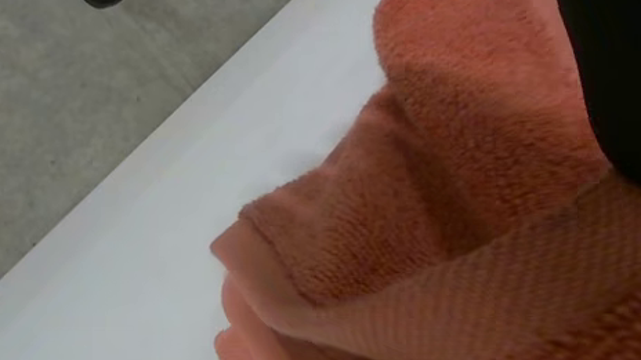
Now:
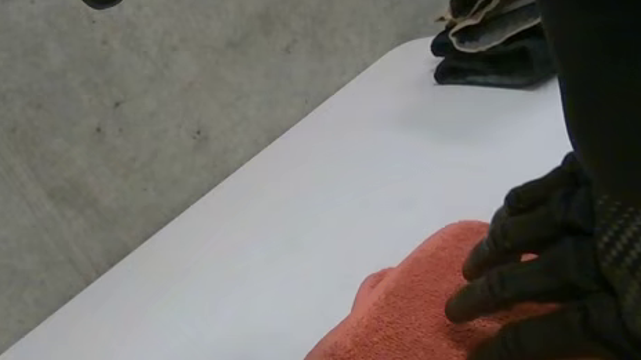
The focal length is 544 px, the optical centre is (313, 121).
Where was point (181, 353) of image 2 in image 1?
[274, 108]
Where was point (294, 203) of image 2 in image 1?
out of view
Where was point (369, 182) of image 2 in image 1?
out of view
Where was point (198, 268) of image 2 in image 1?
[287, 45]
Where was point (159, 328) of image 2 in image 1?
[251, 100]
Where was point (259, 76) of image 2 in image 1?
out of view
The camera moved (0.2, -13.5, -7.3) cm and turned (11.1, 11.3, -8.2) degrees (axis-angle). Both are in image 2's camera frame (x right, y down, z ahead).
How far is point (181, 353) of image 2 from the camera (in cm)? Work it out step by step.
Same point in image 1: (274, 108)
Lens distortion: small
Without the rotation = (274, 108) rotated by (-11.1, -11.3, 8.2) degrees = (156, 202)
Parallax in y = 202 - 353 = -151 px
Pixels from centre = 202 - 121 = 81 px
Depth = (focal length * move down - pixels from centre * move ahead) / parallax = (544 * (-13.5) - 81 * (-7.3)) / (-151) = (-7344 - (-591.3)) / (-151) = -6752.7 / (-151) = 44.7 cm
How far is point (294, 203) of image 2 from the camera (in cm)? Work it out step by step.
Same point in image 1: out of view, so can't triangulate
Estimated depth ≈ 59.2 cm
